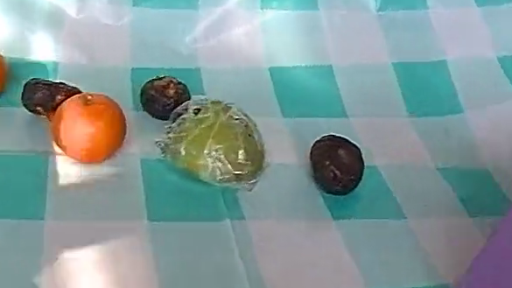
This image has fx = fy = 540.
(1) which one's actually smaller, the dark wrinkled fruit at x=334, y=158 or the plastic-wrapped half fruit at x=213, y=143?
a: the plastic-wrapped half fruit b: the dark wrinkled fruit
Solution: b
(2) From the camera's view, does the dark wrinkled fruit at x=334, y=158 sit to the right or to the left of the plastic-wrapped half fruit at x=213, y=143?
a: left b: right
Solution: b
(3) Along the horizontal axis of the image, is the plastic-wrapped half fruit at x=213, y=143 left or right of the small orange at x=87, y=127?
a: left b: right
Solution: b
